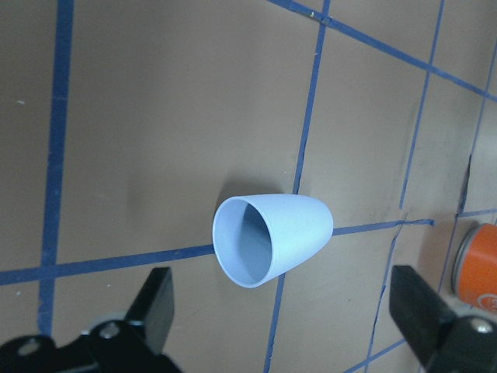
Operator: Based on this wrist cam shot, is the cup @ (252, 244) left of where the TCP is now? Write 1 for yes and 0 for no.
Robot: 1
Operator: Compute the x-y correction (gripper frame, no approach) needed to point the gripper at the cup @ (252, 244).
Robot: Left: 0.7 inches, then down: 2.4 inches.
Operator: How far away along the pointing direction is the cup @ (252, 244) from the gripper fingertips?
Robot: Around 7.6 inches.
